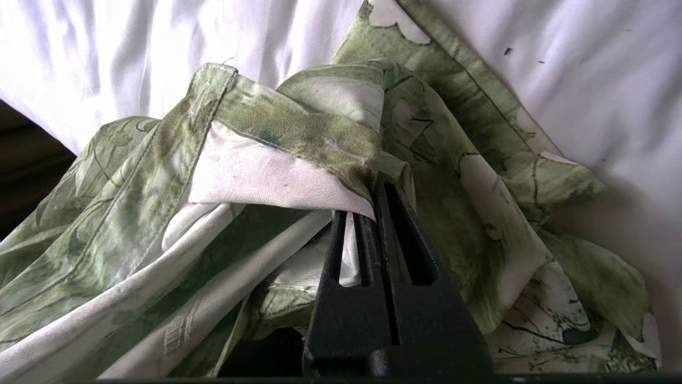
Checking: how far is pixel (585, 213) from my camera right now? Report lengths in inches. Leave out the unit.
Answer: 6.9
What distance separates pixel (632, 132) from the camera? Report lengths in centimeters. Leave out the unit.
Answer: 15.1
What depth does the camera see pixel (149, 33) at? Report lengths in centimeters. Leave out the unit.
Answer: 26.7
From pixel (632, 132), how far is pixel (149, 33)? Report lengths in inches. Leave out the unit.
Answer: 12.6
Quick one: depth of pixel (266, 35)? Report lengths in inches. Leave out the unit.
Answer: 8.7
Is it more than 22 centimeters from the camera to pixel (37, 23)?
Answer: Yes.
